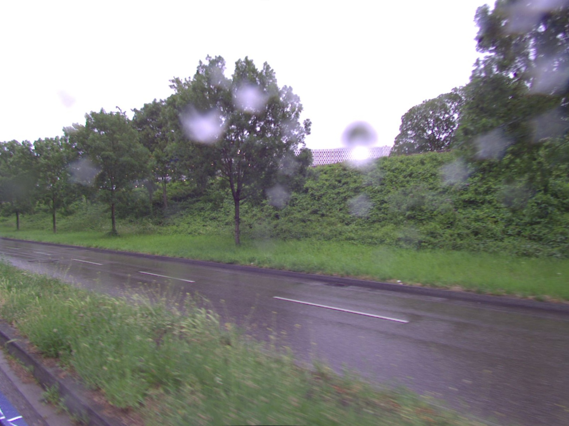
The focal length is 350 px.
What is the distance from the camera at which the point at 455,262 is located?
12.0 metres

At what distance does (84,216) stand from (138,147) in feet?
81.7

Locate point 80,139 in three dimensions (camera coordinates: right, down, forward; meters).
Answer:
(-15.13, -5.33, 25.63)

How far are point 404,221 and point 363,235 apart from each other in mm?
2719

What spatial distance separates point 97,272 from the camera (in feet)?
36.7

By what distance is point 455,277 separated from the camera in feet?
30.7

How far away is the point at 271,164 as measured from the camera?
16494 millimetres

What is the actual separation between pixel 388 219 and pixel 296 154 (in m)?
6.34

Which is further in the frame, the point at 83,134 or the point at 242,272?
the point at 83,134

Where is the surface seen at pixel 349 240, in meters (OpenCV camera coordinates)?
(3.09, 1.30, 17.19)

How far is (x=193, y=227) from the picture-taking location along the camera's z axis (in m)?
28.3

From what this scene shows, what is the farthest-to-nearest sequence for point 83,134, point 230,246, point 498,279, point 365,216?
1. point 83,134
2. point 365,216
3. point 230,246
4. point 498,279

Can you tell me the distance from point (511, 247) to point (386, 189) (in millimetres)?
9524

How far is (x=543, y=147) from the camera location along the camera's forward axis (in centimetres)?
1097

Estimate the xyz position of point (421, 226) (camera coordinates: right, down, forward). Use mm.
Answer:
(6856, 666, 18152)

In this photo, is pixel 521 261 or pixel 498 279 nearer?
pixel 498 279

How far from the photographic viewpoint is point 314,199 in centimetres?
2517

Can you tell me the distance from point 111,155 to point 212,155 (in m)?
12.1

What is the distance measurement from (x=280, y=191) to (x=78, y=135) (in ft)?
62.0

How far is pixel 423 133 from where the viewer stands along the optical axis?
4469cm

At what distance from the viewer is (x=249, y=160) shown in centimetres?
1892

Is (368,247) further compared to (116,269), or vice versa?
(368,247)

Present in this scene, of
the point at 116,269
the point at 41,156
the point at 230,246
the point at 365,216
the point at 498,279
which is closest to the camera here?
the point at 498,279
